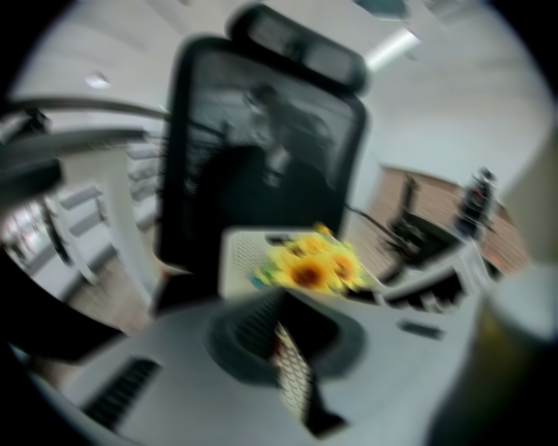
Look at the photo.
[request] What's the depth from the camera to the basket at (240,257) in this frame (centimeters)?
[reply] 25.7
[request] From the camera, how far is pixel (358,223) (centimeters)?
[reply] 250.1
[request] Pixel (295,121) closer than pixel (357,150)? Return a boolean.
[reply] true
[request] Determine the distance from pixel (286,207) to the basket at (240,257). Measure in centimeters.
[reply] 14.5
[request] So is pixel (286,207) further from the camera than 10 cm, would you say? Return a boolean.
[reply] true
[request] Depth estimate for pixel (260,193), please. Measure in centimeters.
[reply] 26.5
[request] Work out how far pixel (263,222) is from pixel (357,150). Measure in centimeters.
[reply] 32.5
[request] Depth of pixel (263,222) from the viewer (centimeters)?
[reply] 28.4
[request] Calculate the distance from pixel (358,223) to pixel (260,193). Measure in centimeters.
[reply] 275.5
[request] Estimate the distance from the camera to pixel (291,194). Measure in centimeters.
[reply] 28.9
